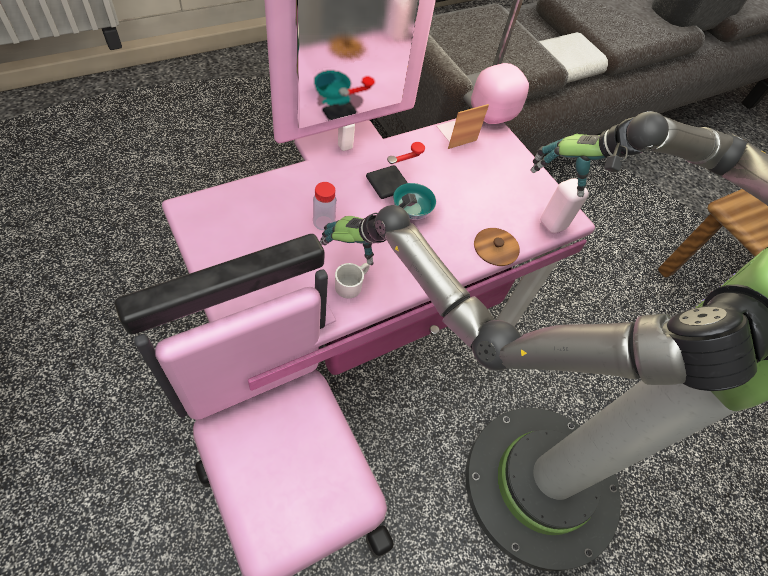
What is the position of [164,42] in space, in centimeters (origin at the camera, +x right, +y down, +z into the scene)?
(-115.2, -128.9, 281.3)

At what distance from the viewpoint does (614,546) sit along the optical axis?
5.960 ft

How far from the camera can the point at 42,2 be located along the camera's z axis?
7.301ft

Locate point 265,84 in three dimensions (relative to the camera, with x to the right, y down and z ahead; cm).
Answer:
(-63.7, -109.3, 287.9)

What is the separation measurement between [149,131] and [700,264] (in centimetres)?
272.0

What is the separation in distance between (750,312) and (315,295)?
0.75m

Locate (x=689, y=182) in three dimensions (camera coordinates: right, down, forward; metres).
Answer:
(1.629, -0.562, 2.857)

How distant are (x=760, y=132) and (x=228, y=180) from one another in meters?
3.06

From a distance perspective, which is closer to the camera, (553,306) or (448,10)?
(553,306)

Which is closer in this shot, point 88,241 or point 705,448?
point 705,448

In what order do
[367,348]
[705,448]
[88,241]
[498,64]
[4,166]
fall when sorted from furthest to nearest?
[4,166] > [88,241] > [705,448] > [498,64] > [367,348]

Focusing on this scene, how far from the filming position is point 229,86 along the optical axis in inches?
111.66

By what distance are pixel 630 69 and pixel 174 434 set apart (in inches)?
95.29

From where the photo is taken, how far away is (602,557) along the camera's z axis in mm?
1793

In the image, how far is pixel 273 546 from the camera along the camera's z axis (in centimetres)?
117.7

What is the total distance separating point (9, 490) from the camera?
1692 millimetres

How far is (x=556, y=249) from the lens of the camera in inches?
63.67

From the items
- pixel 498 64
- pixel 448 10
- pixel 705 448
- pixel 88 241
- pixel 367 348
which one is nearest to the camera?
pixel 367 348

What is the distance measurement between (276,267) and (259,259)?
0.04 m

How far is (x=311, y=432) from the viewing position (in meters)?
1.32

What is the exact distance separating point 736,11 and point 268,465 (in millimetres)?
2978

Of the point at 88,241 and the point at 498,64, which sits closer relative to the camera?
the point at 498,64

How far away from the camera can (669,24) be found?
2.50 m
